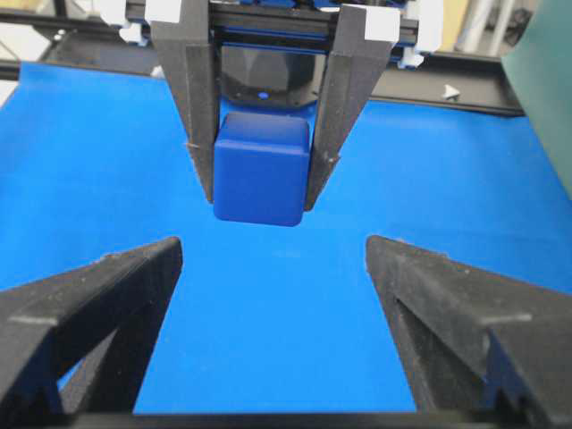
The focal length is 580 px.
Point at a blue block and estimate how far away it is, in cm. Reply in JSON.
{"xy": [261, 149], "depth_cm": 21.5}
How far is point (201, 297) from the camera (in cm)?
50.4
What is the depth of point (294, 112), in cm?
73.5
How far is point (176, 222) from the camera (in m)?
0.57
